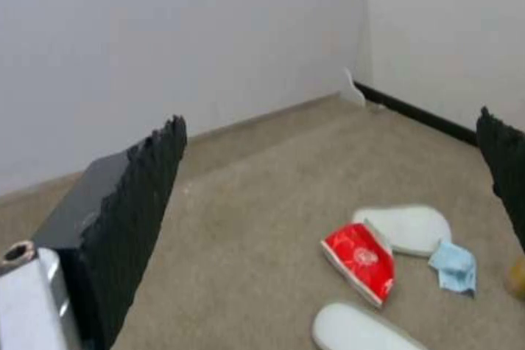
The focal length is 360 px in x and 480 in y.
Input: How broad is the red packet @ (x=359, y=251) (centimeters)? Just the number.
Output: 10.2
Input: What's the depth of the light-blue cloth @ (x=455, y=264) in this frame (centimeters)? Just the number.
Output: 78.9
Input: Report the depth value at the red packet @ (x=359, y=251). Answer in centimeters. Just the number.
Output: 75.1
